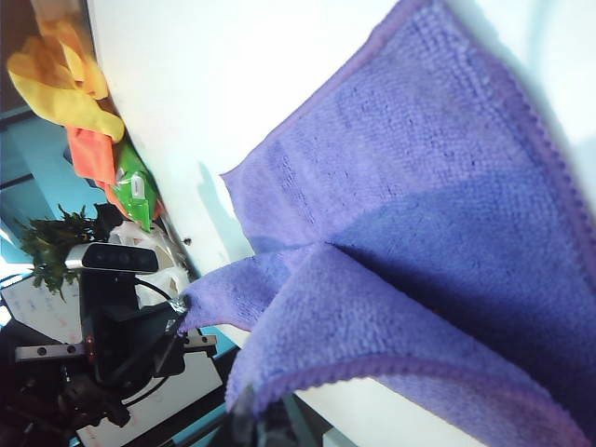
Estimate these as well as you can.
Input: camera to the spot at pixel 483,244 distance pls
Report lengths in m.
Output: approximately 0.136 meters
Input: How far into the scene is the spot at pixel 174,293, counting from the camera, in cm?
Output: approximately 82.6 centimeters
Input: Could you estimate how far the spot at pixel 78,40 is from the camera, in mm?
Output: approximately 687 millimeters
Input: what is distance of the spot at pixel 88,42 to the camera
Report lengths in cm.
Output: approximately 68.8 centimeters
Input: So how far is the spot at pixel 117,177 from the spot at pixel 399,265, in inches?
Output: approximately 28.1 inches
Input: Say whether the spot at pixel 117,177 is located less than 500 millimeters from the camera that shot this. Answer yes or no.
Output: no
